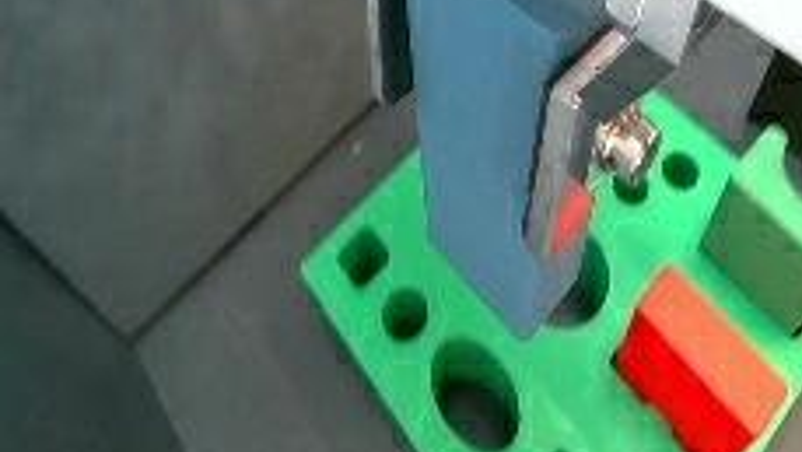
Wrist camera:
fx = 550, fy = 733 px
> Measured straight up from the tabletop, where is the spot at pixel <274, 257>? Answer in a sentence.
It's 0.0 in up.
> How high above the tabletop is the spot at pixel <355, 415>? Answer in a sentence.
Its height is 0.0 in.
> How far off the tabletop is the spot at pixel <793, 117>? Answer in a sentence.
It's 0.8 in up.
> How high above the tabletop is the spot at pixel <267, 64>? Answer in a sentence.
It's 2.0 in up.
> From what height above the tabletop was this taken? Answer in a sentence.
It's 12.9 in up.
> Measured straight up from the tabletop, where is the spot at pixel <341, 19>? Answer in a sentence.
Its height is 1.8 in.
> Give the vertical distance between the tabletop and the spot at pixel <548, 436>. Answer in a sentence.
It's 1.9 in up.
